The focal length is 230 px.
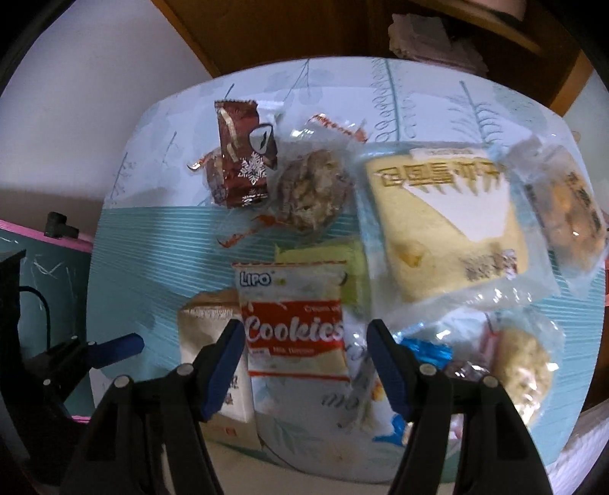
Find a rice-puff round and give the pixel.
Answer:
[522, 377]

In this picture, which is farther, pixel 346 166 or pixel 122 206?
pixel 122 206

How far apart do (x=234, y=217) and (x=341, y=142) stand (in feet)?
0.325

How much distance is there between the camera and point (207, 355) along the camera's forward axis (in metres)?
0.082

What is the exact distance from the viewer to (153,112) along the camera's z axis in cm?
25.2

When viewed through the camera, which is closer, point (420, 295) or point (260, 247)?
point (420, 295)

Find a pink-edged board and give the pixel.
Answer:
[38,248]

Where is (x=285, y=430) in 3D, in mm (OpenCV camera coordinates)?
(-15, 125, 141)

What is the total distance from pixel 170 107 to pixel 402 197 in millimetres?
334

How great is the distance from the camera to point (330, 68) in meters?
0.184

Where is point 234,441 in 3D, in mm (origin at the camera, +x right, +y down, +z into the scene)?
(-59, 149, 145)

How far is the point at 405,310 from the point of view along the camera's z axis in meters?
0.136

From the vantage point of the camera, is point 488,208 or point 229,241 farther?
point 229,241

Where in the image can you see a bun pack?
[563,213]

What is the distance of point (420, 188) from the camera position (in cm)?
11.9

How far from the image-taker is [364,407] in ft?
0.389

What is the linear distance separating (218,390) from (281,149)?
5.75 inches

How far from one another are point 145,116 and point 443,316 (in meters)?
0.462

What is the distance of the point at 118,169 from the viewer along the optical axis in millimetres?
246

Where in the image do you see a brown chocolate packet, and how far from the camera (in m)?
[244,160], 0.139 m

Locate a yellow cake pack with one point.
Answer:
(445, 221)

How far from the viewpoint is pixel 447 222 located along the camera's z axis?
0.112m
